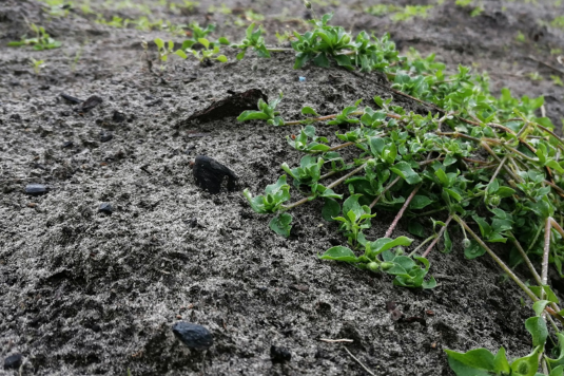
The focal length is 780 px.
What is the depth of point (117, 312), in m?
0.339
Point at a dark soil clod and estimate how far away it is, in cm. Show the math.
Location: (228, 107)
Edges: (177, 125), (265, 94)
Size in the image = sqrt((265 - 177)^2 + (125 - 94)^2) = 93 px
Physical size ≈ 5.5 cm
Depth = focal length * physical size / size in the image = 780 * 5.5 / 93 = 46.1 cm
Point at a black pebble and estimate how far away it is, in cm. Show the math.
Location: (212, 174)
Edges: (194, 166), (235, 186)
Size in the image = sqrt((235 - 194)^2 + (186 - 166)^2) = 46 px
Physical size ≈ 2.4 cm
Depth = focal length * physical size / size in the image = 780 * 2.4 / 46 = 40.7 cm
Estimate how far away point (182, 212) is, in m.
0.386
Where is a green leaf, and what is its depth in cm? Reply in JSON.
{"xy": [474, 367], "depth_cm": 32.1}
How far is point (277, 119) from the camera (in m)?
0.443
